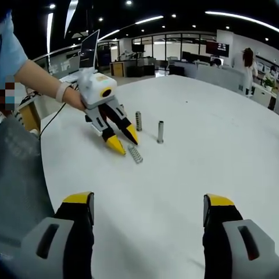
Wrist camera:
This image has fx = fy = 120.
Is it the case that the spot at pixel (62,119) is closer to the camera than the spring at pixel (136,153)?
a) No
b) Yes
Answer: a
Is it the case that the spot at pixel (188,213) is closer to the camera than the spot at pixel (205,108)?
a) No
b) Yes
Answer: b
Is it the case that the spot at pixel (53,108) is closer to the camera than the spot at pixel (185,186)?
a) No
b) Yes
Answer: a
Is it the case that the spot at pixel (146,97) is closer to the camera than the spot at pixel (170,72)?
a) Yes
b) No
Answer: a
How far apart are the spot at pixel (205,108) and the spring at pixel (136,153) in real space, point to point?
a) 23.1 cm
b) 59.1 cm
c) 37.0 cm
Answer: c
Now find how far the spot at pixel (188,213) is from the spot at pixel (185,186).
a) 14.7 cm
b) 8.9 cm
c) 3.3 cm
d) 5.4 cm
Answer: d
